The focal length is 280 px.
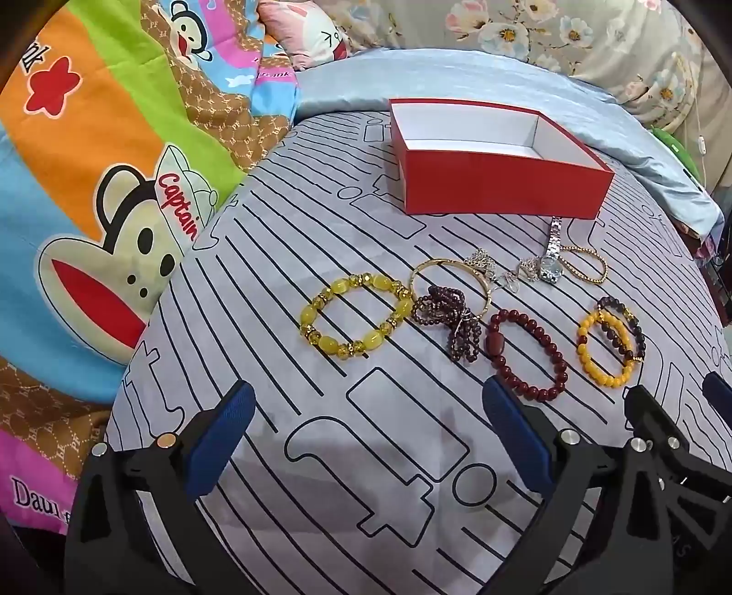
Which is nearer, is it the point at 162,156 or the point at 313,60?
the point at 162,156

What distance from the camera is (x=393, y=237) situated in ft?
0.77

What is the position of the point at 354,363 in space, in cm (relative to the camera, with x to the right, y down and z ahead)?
(-0.7, 4.2, 17.5)

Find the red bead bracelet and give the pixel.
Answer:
(529, 355)

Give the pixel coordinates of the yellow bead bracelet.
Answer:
[604,350]

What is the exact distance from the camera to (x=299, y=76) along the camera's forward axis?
0.61 m

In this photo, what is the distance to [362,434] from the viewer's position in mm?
147

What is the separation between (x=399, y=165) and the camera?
28.5 cm

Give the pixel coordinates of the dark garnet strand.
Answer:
(451,323)

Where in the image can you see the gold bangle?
(451, 284)

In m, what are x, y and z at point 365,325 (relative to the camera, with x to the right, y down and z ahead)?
(0.000, 0.019, 0.190)

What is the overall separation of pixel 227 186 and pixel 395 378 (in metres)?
0.32

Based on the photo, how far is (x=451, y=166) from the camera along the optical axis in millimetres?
208

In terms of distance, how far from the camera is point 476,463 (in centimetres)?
12.9

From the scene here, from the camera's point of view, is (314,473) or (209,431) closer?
(209,431)

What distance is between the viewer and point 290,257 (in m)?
0.23

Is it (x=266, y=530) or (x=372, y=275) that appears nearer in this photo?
(x=266, y=530)

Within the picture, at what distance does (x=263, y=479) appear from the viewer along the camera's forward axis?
13.1cm

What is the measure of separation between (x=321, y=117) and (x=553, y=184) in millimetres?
418

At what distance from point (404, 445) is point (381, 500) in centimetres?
3.5

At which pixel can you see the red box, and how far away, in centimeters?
(499, 183), 21.9 centimeters

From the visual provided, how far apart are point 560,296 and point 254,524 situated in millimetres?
269

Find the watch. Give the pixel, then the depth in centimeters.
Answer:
(549,261), 20.2 centimeters
